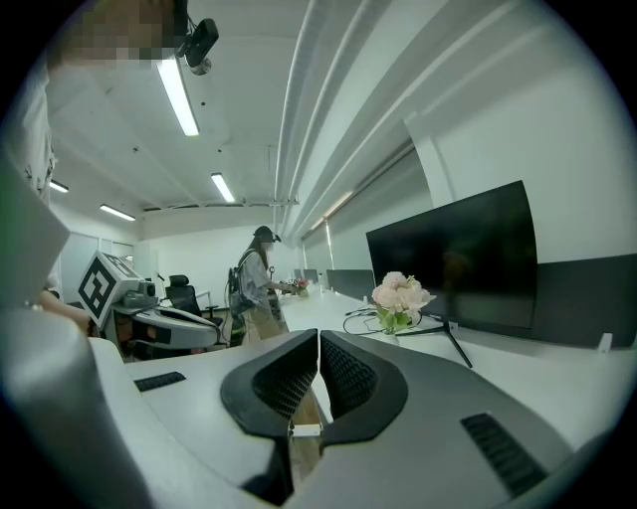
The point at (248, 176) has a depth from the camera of 309.0cm.
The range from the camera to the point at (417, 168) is 75.0cm.
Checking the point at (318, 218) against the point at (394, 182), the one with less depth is the point at (394, 182).
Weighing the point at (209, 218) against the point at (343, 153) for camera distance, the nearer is the point at (343, 153).
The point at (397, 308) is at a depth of 30.0cm.
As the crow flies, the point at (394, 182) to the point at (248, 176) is 333.0cm.
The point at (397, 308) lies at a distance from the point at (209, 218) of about 520.6cm.
